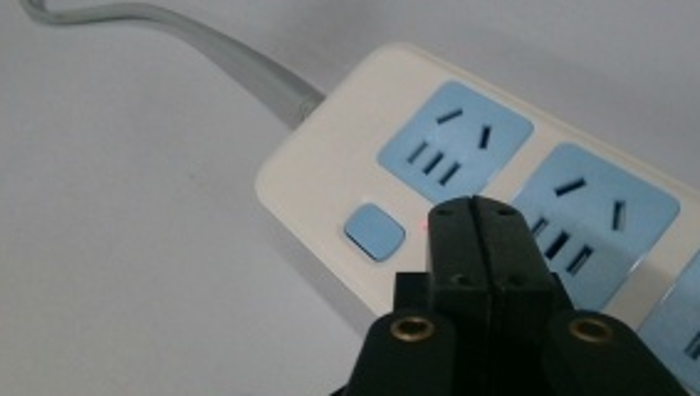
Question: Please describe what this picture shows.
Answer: The picture shows a black gripper positioned above a white power strip with blue socket panels and a grey cable, resting on a pale grey surface.

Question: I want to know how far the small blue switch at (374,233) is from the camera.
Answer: 14 centimetres.

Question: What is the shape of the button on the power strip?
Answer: The button is a square with rounded corners.

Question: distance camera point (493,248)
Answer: 8 centimetres.

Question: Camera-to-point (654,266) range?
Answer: 11 centimetres.

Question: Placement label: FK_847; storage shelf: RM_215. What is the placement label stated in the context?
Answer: The placement label is FK_847.

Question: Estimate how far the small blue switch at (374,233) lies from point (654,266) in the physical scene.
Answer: 7 centimetres.

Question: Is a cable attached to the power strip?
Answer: Yes, a cable is attached to the power strip.

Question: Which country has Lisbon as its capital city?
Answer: Portugal has Lisbon as its capital city.

